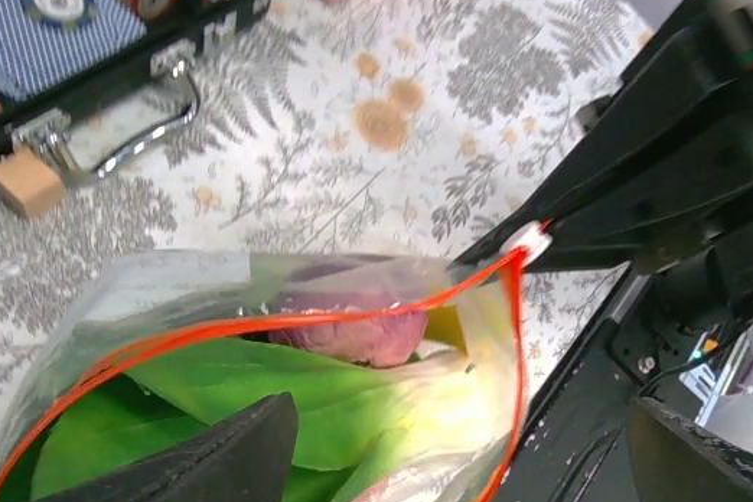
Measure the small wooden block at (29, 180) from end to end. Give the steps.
Physical span ≈ 3.2 cm
Edges: (6, 204), (47, 163)
Span in pixels = √((47 − 6)² + (204 − 163)²) = 58 px
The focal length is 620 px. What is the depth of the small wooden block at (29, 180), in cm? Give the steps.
Depth = focal length × physical span ÷ span in pixels = 620 × 3.2 ÷ 58 = 34.2 cm
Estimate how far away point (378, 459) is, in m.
0.22
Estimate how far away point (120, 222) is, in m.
0.39
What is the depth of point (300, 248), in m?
0.43
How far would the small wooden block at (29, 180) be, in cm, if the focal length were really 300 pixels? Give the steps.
Depth = focal length × physical span ÷ span in pixels = 300 × 3.2 ÷ 58 = 16.6 cm
